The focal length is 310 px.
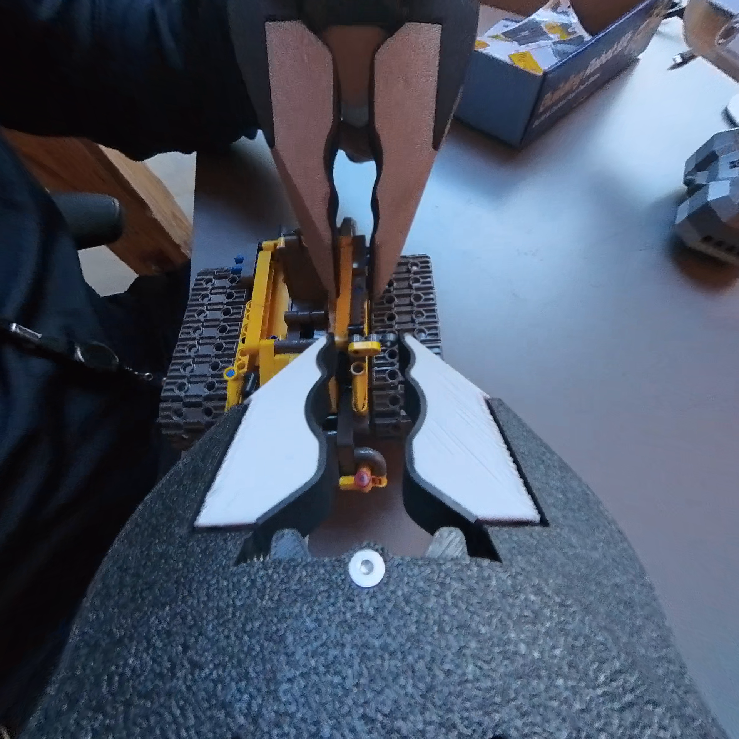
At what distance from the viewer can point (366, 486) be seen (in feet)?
0.503

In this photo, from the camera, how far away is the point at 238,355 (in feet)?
0.537

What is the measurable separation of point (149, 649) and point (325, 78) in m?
0.170

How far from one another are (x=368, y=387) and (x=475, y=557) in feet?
0.318

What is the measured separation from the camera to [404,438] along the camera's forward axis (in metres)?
0.160

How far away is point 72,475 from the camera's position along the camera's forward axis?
215mm

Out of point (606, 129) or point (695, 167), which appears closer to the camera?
point (695, 167)

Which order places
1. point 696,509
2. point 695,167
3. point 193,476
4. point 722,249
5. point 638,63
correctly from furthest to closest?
point 638,63
point 695,167
point 722,249
point 696,509
point 193,476

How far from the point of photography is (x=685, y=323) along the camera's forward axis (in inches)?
8.39

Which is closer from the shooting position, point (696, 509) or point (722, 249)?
point (696, 509)

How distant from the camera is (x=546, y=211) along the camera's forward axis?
0.264 meters

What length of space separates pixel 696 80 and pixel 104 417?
2.106ft

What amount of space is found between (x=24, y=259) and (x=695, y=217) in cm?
46.5

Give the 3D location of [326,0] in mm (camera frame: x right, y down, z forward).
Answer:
(-16, -138, 116)

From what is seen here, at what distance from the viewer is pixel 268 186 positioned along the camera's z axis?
304mm

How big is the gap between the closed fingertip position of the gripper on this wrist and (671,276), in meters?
0.242

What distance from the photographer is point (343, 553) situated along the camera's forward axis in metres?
0.173

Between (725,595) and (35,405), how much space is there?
1.327ft

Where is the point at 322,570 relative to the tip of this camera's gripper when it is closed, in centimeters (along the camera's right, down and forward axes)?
(-0.7, 4.7, -10.2)

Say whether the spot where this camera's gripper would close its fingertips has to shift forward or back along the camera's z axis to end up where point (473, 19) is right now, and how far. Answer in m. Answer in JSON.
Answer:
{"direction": "back", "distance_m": 0.038}

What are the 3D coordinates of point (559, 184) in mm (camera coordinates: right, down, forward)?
(169, -165, 276)

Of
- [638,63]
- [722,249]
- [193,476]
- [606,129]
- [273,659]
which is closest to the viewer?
[273,659]

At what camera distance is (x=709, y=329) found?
0.210m

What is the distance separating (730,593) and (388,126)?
0.885ft

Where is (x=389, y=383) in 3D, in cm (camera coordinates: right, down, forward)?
(1.0, 0.7, 15.8)

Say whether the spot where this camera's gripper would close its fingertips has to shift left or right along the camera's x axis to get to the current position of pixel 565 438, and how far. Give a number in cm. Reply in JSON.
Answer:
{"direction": "right", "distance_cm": 12.0}

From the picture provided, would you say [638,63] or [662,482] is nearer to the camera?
[662,482]
